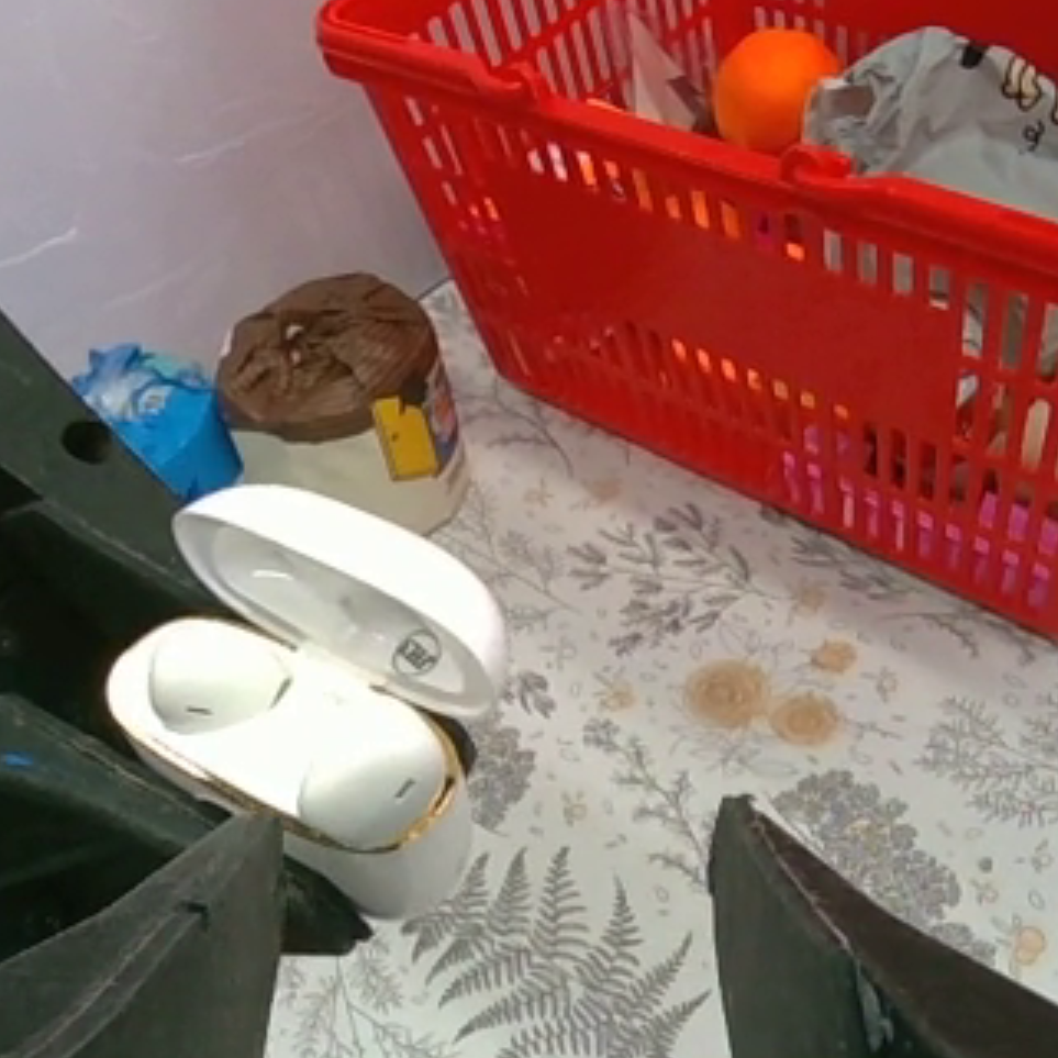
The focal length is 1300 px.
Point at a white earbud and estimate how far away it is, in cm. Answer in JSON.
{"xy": [219, 677], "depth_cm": 17.0}
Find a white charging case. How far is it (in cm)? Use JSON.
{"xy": [364, 608], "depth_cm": 17.1}
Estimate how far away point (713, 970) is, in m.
0.548
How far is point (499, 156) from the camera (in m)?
0.600
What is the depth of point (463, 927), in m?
0.584
